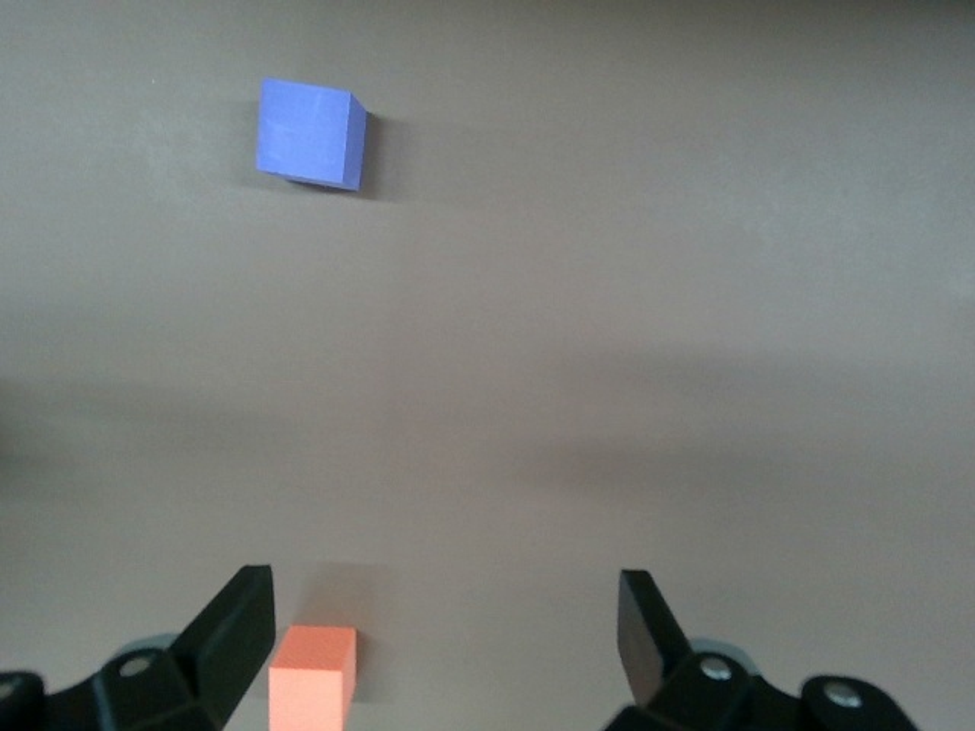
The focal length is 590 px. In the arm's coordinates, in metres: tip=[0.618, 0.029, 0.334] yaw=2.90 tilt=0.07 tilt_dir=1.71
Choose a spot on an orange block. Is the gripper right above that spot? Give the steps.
Orange block: pixel (313, 672)
Where the gripper would land: (463, 365)
Offset right in the picture ≈ -0.129 m
Offset up in the picture ≈ -0.248 m
Picture right, in the arm's axes = (cos(yaw), sin(yaw)) = (cos(2.90), sin(2.90)) = (-0.971, 0.239)
Picture up, in the arm's axes = (-sin(yaw), cos(yaw)) = (-0.239, -0.971)
Move = offset right × picture right + offset up × picture up = -0.129 × (-0.971, 0.239) + (-0.248) × (-0.239, -0.971) = (0.185, 0.210) m
New position = tip + move = (0.618, 0.029) + (0.185, 0.210) = (0.803, 0.239) m
Length of the move = √(0.185² + 0.210²) = 0.280 m
Lined up (within 0.02 m)? 0.280 ≥ 0.02, so no
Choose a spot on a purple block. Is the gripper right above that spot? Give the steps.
Purple block: pixel (313, 133)
Where the gripper would land: (463, 365)
Offset right in the picture ≈ -0.098 m
Offset up in the picture ≈ 0.174 m
Picture right, in the arm's axes = (cos(yaw), sin(yaw)) = (cos(2.90), sin(2.90)) = (-0.971, 0.239)
Picture up, in the arm's axes = (-sin(yaw), cos(yaw)) = (-0.239, -0.971)
Move = offset right × picture right + offset up × picture up = -0.098 × (-0.971, 0.239) + 0.174 × (-0.239, -0.971) = (0.054, -0.192) m
New position = tip + move = (0.618, 0.029) + (0.054, -0.192) = (0.672, -0.163) m
Length of the move = √(0.054² + (-0.192)²) = 0.199 m
Lined up (within 0.02 m)? 0.199 ≥ 0.02, so no
